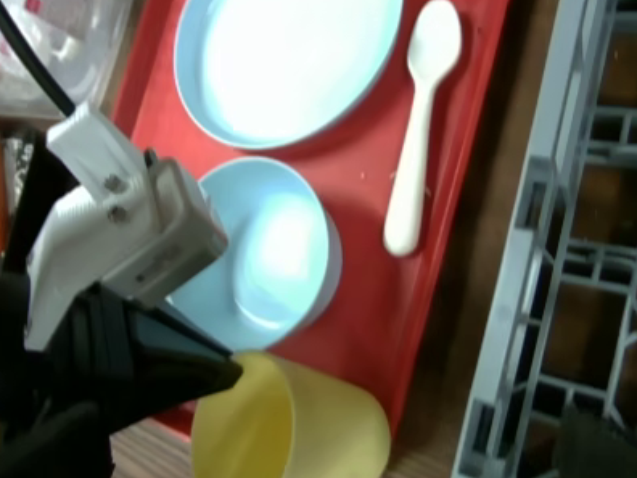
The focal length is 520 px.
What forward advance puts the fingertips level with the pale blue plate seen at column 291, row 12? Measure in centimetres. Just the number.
34.5
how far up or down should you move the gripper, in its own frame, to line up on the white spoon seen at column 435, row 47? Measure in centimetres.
4.5 up
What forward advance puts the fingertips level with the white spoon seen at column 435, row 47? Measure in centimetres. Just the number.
26.9
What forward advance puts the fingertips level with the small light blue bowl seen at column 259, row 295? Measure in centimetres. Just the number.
23.1
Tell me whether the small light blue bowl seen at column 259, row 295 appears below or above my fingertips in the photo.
above
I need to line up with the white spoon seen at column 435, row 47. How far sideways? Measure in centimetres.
6.2 to the right
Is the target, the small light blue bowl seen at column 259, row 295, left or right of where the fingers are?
left
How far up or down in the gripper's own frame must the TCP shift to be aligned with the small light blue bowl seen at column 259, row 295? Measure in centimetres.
10.9 down
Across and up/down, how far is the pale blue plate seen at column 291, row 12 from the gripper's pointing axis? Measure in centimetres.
3.1 to the left, 6.4 up
